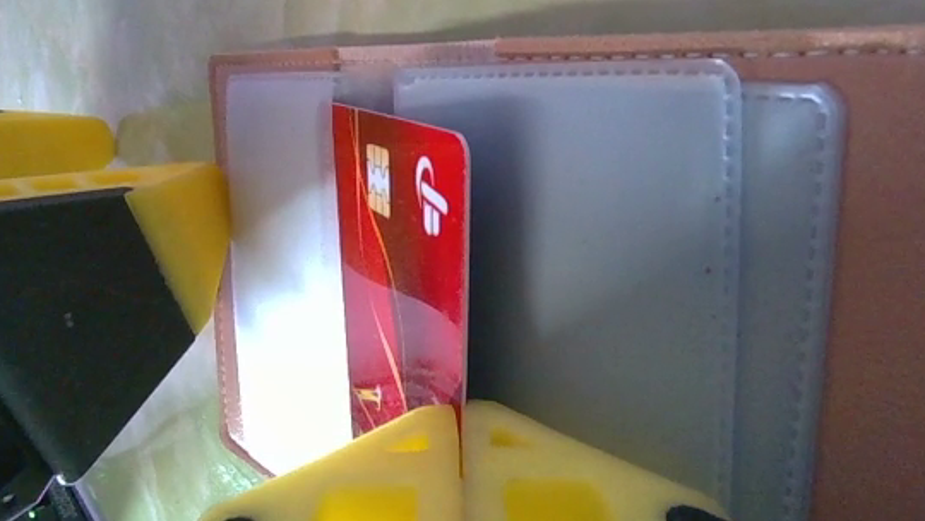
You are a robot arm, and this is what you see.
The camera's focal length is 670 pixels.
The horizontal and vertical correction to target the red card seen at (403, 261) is 9 millimetres to the left and 13 millimetres up.
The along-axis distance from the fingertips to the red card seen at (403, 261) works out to 25 millimetres.
